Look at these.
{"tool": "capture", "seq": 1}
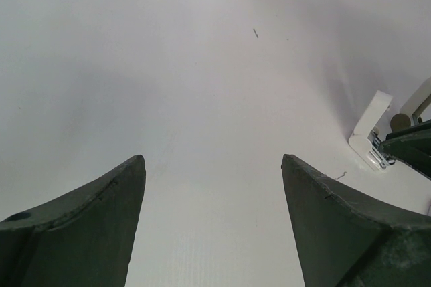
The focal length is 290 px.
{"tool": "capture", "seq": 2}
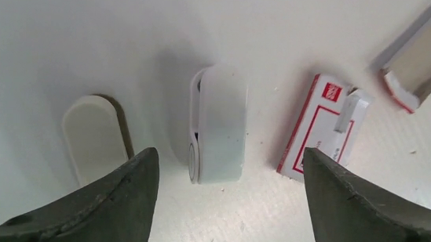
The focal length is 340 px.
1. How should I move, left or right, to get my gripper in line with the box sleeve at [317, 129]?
right
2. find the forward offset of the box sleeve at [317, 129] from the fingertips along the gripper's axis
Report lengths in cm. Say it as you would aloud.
four centimetres
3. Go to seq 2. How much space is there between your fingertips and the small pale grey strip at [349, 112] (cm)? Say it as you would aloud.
ten centimetres
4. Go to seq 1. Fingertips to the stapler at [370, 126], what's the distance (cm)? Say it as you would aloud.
twenty-three centimetres
